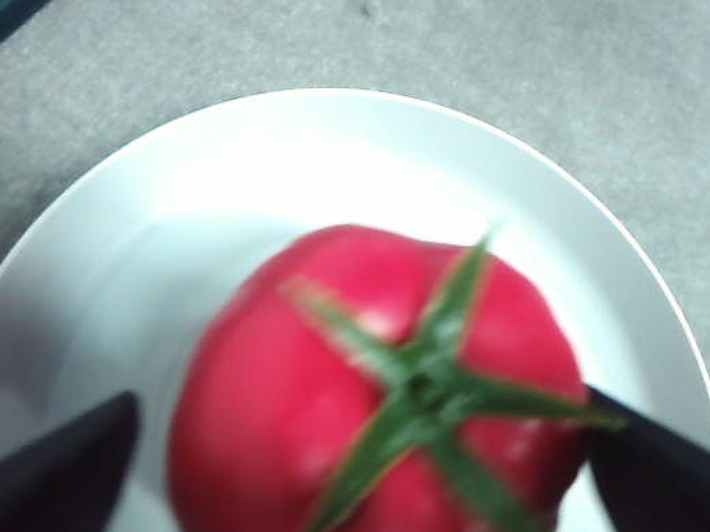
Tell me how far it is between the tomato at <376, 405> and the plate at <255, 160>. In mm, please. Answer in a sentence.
The distance separating the tomato at <376, 405> and the plate at <255, 160> is roughly 103 mm.

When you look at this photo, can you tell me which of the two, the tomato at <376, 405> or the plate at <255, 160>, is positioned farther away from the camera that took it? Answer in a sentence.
In terms of distance to the camera, between the tomato at <376, 405> and the plate at <255, 160> the larger belongs to the plate.

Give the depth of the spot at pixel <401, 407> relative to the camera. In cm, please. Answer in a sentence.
Looking through the camera, the spot at pixel <401, 407> is about 9.0 cm away.

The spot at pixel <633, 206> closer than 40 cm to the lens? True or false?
True

